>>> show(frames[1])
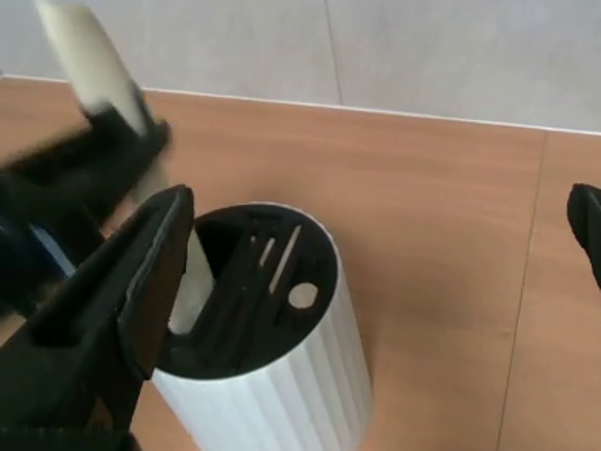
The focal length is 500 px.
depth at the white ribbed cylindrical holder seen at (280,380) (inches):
11.7
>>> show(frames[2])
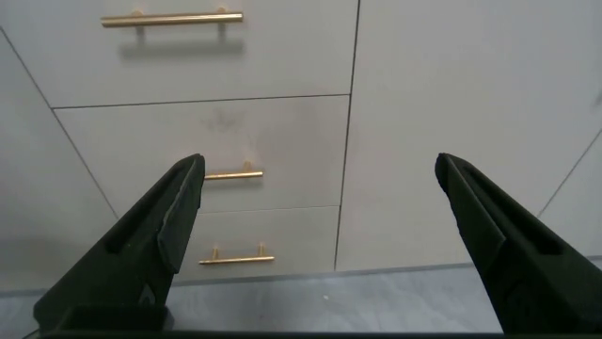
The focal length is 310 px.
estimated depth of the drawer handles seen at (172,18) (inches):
12.1
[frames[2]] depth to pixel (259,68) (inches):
14.6
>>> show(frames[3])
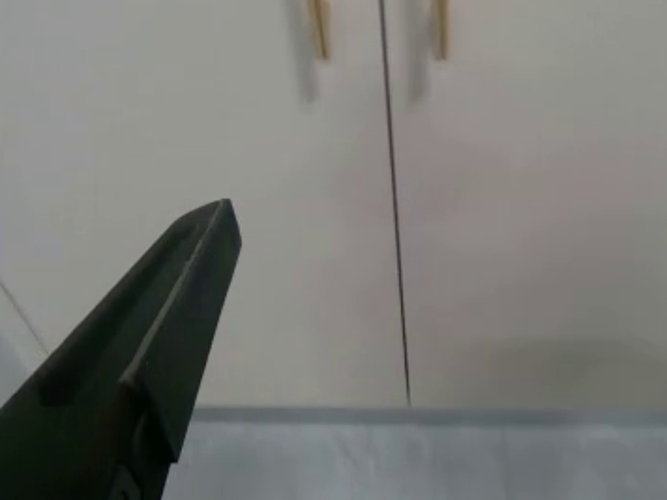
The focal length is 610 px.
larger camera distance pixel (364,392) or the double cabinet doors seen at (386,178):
pixel (364,392)
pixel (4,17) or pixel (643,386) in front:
pixel (4,17)
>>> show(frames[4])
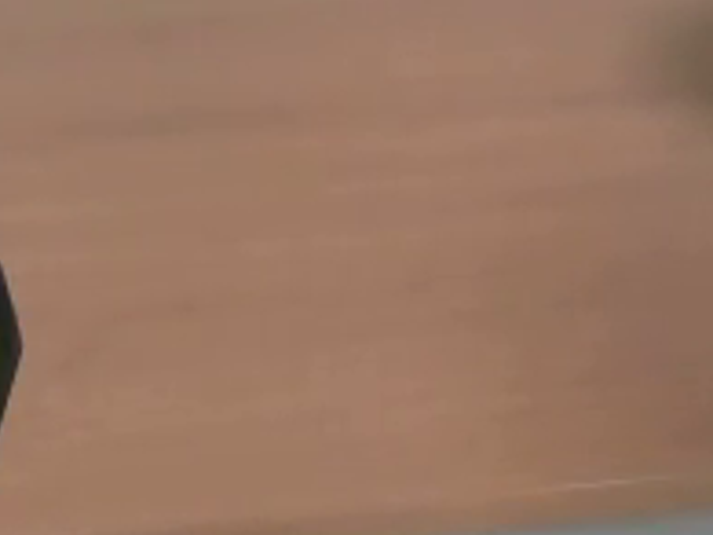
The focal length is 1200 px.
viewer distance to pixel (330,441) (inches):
15.6
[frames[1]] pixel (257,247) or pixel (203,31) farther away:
pixel (203,31)
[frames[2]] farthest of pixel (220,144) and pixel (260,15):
pixel (220,144)
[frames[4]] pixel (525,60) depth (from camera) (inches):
24.2
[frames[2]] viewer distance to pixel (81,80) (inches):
14.2
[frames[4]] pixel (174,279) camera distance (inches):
18.5
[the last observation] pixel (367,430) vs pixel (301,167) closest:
pixel (367,430)
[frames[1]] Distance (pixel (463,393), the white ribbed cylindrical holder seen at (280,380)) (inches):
9.4
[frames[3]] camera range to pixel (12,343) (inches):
27.1
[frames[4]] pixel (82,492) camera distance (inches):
14.9
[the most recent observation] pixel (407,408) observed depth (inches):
16.1
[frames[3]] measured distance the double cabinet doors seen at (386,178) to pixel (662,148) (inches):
8.8
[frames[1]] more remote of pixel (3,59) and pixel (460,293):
pixel (3,59)
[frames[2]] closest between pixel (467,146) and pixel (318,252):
pixel (467,146)
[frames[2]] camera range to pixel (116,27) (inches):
12.2
